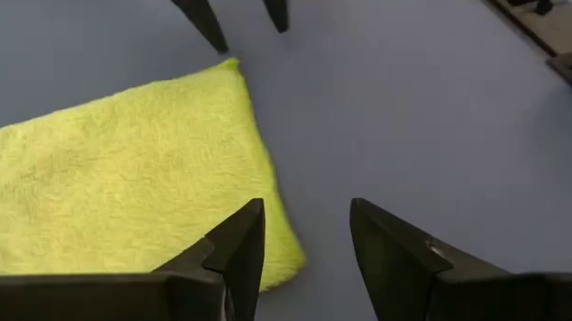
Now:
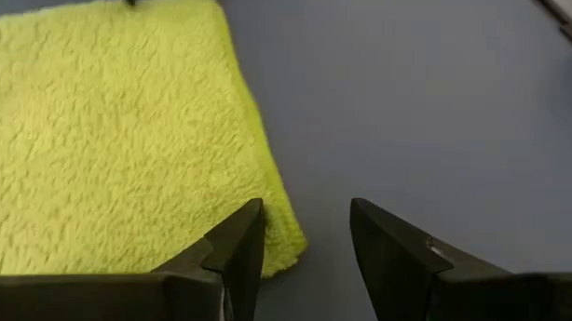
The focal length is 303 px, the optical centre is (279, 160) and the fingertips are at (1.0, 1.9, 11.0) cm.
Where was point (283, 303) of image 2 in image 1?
[286, 310]
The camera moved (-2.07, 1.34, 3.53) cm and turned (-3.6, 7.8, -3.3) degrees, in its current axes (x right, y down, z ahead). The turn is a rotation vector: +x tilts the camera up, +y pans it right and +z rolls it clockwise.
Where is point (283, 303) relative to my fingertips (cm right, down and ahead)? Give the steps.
Match in image 1: (286, 310)
Lens distortion: small
Corrected for the turn = (286, 310) rotated by (3.6, -7.8, 3.3) degrees = (237, 287)
Parallax in x = 237 - 283 = -46 px
Pixels from centre = 237 - 279 = -42 px
Depth = (focal length * move right - pixels from centre * move ahead) / parallax = (303 * (-2.07) - (-42) * 3.53) / (-46) = (-627.21 - (-148.26)) / (-46) = -478.95 / (-46) = 10.4 cm
Right of the camera = (x - centre x) * depth / focal length = (283 - 279) * 10.4 / 303 = 0.1 cm
Down from the camera = (y - centre y) * depth / focal length = (303 - 160) * 10.4 / 303 = 4.9 cm
From the fingertips = (right, down, depth) - fingertips = (0.1, 4.9, 10.4) - (1.0, 1.9, 11.0) = (-0.9, 3.0, -0.6) cm
Would closing now pinch that exact spot? no
